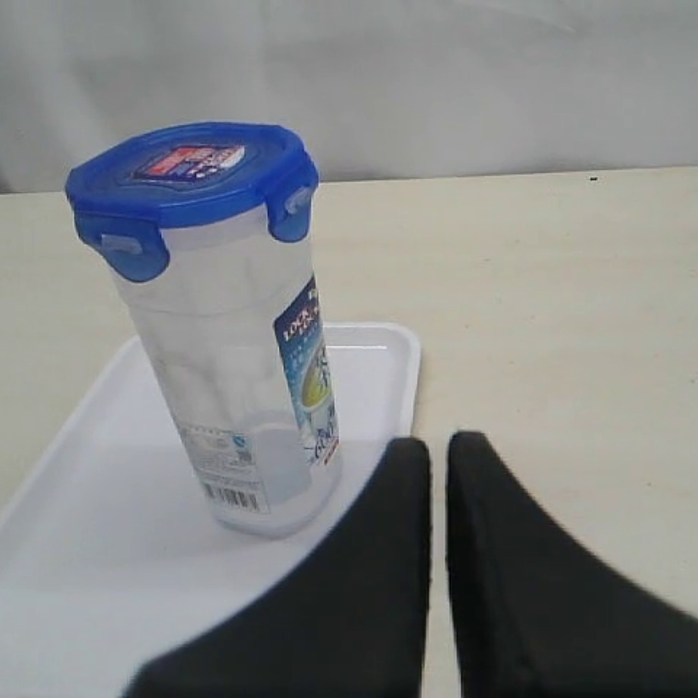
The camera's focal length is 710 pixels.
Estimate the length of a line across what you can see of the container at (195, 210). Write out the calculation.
True span ~ 18.5 cm
Edge pixels: (162, 130), (334, 485)
Apparent span = sqrt((334 - 162)**2 + (485 - 130)**2) = 394 px
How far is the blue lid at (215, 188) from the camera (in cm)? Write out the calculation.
True span ~ 8.5 cm
Edge pixels: (76, 225), (312, 163)
Apparent span = sqrt((312 - 76)**2 + (225 - 163)**2) = 244 px
Depth = focal length * true span / apparent span = 710 * 8.5 / 244 = 24.7 cm
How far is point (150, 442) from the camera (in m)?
0.408
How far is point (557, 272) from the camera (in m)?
0.523
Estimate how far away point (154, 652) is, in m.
0.305
